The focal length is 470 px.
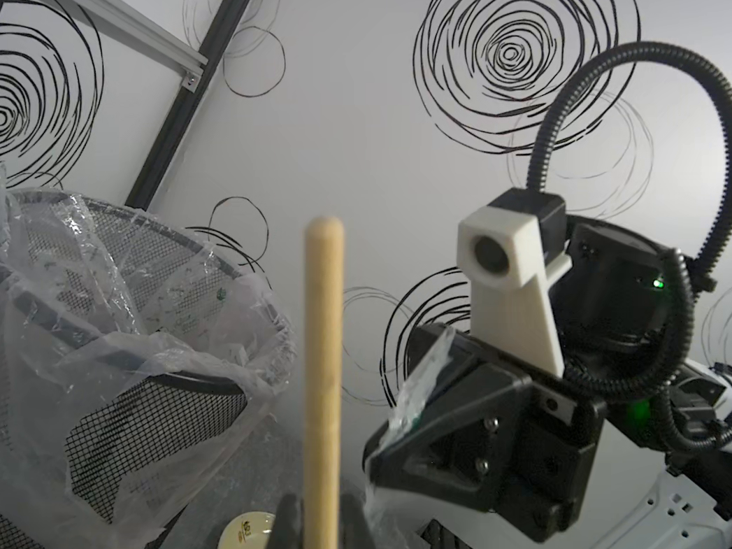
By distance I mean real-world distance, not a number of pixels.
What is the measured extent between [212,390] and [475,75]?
2.136ft

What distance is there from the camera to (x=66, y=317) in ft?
0.75

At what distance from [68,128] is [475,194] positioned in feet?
2.03

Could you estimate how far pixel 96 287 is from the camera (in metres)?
0.39

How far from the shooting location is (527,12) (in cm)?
72.8

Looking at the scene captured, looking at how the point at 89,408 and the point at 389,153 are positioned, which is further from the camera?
the point at 389,153

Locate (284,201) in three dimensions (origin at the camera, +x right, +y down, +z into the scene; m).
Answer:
(-0.148, -0.121, 0.809)

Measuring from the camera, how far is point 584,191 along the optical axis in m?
0.75

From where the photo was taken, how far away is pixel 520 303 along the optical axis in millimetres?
244

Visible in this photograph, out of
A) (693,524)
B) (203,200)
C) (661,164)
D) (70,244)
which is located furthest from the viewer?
(203,200)

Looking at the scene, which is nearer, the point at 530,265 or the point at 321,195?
the point at 530,265

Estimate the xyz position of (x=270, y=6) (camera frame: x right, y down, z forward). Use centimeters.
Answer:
(-16.8, -43.8, 77.5)

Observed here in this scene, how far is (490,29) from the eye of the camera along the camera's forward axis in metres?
0.74

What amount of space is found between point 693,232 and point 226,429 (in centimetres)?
73.0

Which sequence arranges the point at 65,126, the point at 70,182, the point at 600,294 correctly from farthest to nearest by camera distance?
the point at 70,182
the point at 65,126
the point at 600,294

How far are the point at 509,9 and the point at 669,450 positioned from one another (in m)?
0.63

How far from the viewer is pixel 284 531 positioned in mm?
80

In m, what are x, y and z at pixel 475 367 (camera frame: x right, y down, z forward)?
(0.053, 0.043, 0.250)

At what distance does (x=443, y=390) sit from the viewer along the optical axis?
0.776ft

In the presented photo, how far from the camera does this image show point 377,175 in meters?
0.78

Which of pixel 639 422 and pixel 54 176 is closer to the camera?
pixel 639 422

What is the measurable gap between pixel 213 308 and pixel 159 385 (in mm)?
178

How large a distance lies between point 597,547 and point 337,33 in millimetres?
736
